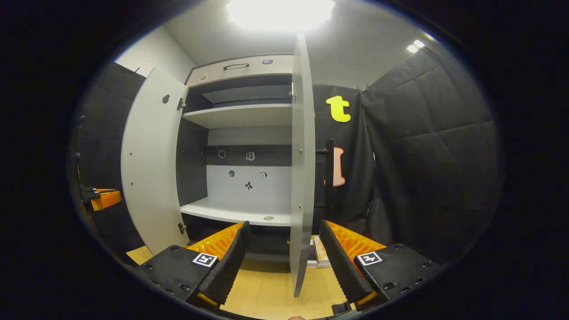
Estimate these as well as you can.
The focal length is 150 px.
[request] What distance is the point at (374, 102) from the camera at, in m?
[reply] 0.40 m
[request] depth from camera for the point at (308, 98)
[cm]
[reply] 8 cm
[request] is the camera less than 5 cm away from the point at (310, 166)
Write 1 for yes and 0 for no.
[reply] 0
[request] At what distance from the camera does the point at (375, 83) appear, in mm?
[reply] 372 mm
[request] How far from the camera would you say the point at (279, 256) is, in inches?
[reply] 11 in
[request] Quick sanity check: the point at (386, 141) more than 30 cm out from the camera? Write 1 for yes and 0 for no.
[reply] 1
